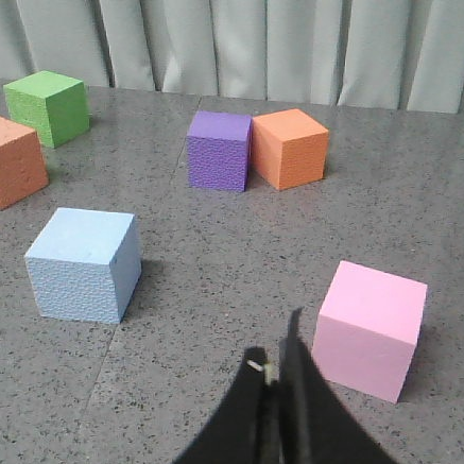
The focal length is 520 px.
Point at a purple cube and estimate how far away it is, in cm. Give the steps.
Pixel: (218, 140)
Opposite edges: (214, 188), (220, 112)
Span in the image = sqrt((220 - 214)^2 + (188 - 112)^2) = 76 px
Actual span ≈ 8.2 cm
Depth = focal length * actual span / span in the image = 520 * 8.2 / 76 = 56.1 cm
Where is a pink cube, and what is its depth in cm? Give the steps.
Pixel: (371, 312)
Opposite edges: (348, 386), (386, 273)
Span in the image = sqrt((386 - 348)^2 + (386 - 273)^2) = 119 px
Actual span ≈ 8.1 cm
Depth = focal length * actual span / span in the image = 520 * 8.1 / 119 = 35.4 cm
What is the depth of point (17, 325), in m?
0.388
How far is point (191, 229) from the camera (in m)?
0.494
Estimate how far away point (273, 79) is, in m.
0.735
